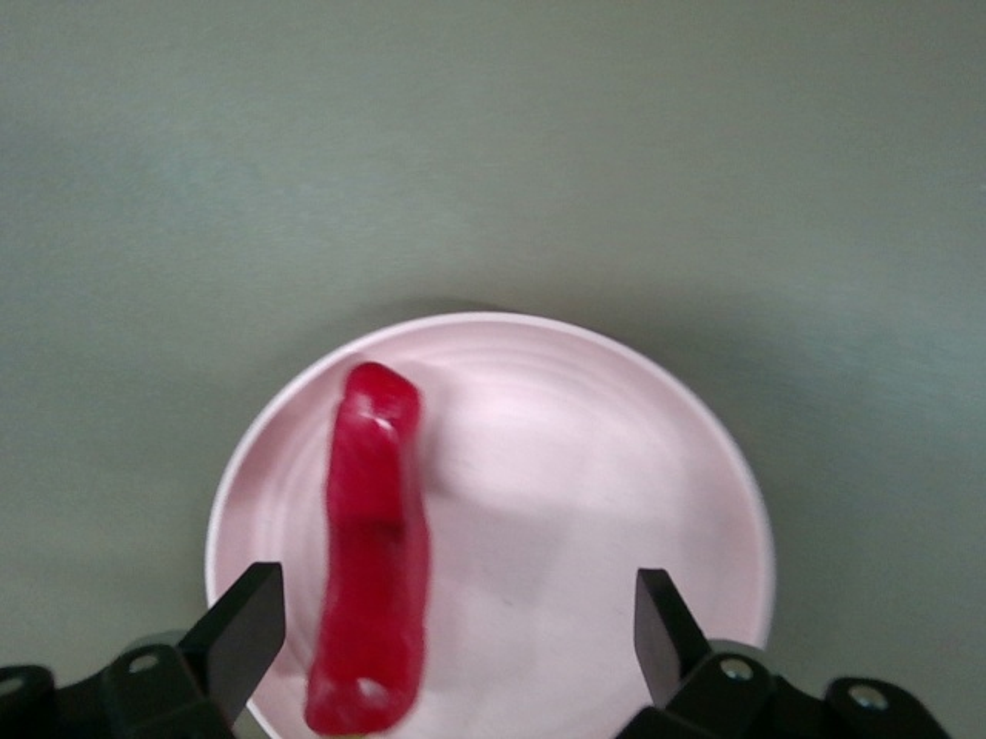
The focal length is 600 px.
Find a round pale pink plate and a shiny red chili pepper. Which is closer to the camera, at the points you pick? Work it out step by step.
Round pale pink plate: pixel (617, 462), depth ~ 22.3 cm
Shiny red chili pepper: pixel (373, 547), depth ~ 19.0 cm
Comparison: 19.0 < 22.3
Closer: shiny red chili pepper
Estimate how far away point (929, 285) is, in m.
0.218
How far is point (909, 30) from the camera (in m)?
0.205
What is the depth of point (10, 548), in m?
0.240
